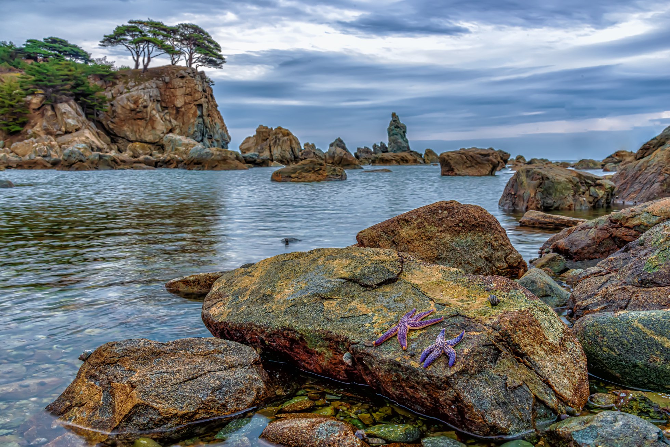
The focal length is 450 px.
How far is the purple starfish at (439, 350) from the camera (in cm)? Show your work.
Opposite edges: (423, 367), (464, 330)
Actual size ≈ 40.3 cm
Size in the image = √((464 − 423)² + (367 − 330)²) = 55 px
Depth = focal length × actual size ÷ size in the image = 450 × 40.3 ÷ 55 = 329.7 cm
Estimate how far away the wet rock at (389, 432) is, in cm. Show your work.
Opposite edges: (364, 432), (421, 432)
Actual size ≈ 40.3 cm
Size in the image = 421 − 364 = 57 px
Depth = focal length × actual size ÷ size in the image = 450 × 40.3 ÷ 57 = 318.2 cm
